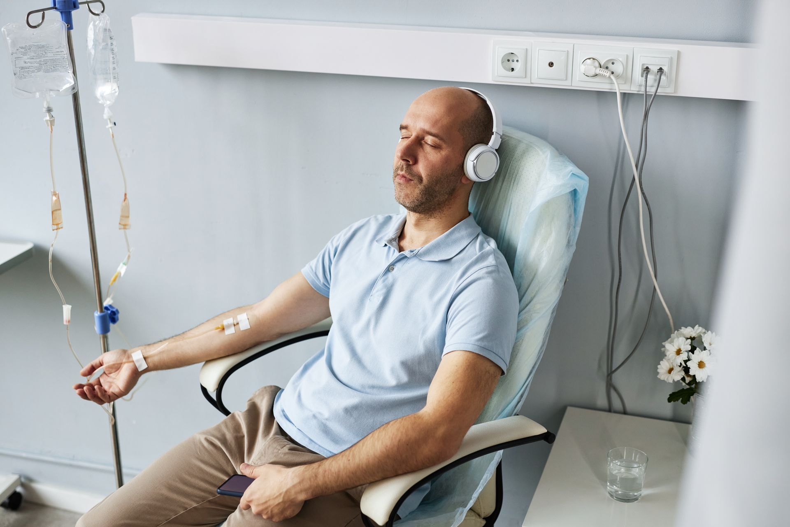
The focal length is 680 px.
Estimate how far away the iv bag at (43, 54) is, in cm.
144.4
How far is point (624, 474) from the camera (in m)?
1.41
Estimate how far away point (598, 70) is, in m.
1.44
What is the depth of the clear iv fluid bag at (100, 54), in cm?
150.1
